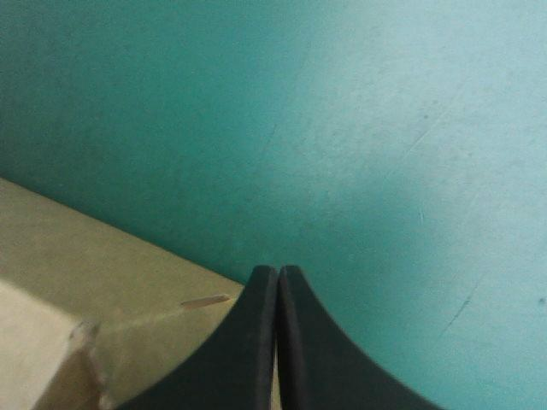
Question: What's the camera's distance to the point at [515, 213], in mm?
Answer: About 228 mm.

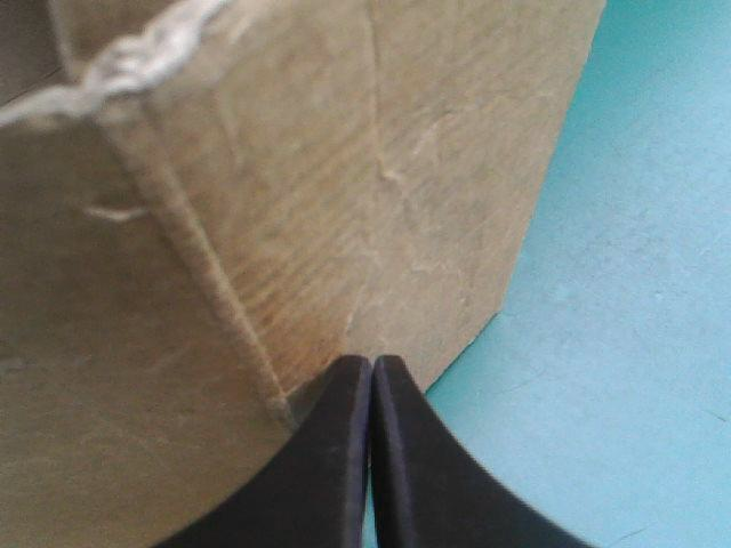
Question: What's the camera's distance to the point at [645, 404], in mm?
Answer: About 206 mm.

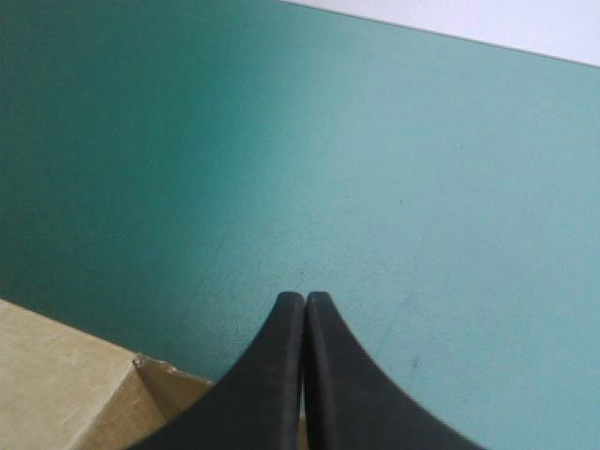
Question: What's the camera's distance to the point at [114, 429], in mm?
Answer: About 182 mm.

